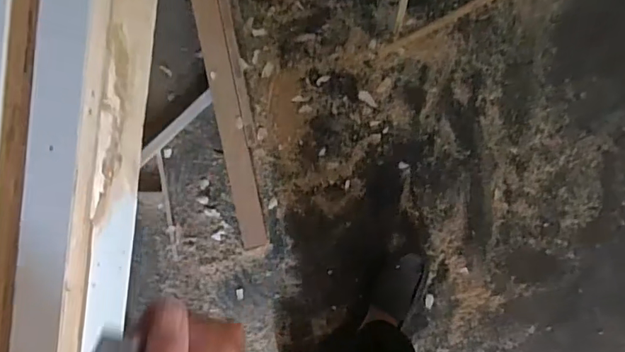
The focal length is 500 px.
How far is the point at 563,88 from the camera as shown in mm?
1017

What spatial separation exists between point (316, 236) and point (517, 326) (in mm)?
472

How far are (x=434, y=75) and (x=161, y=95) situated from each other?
1.851 feet

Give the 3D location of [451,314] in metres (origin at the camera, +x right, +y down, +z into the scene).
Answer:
(0.296, 0.294, 1.053)

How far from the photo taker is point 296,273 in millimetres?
1071

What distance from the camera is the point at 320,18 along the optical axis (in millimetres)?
1038

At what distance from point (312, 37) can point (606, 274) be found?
800 mm

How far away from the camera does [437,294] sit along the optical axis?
1054mm

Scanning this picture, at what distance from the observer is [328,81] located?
1044 mm

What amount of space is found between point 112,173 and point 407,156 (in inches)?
34.09

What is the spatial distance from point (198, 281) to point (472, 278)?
1.901 feet

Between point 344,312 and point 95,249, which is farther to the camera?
point 344,312

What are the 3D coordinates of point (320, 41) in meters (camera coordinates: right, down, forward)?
(0.018, -0.275, 1.039)

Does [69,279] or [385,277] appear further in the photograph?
[385,277]

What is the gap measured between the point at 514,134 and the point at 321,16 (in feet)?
1.530

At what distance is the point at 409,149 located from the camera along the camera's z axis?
1048mm

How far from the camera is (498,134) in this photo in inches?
40.93

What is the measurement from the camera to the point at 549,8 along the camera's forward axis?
1.035 meters

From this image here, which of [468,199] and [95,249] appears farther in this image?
[468,199]

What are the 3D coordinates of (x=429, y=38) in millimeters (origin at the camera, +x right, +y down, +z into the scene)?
(239, -278, 1029)

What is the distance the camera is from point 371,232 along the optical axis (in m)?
1.060
